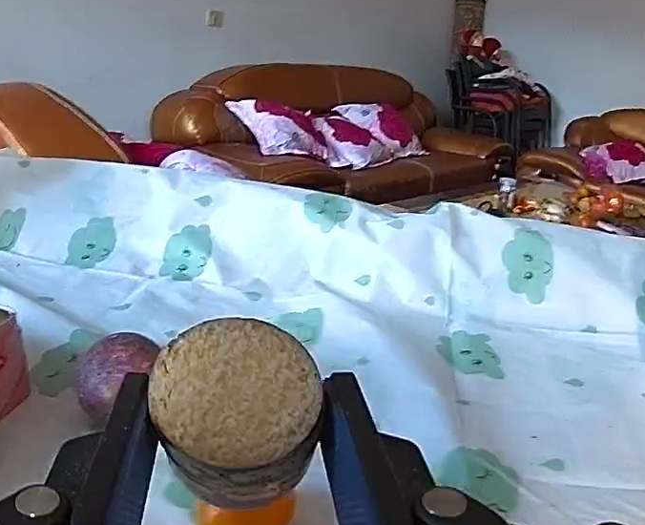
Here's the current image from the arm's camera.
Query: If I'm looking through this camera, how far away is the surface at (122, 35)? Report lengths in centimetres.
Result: 257.6 centimetres.
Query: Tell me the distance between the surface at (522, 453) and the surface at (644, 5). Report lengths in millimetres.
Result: Around 4416 millimetres, point to point.
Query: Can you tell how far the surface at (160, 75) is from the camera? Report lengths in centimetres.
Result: It's about 279.7 centimetres away.
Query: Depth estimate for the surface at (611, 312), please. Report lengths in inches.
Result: That's 16.9 inches.
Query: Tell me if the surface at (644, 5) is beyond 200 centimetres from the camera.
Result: yes
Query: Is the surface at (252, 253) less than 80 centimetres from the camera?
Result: yes
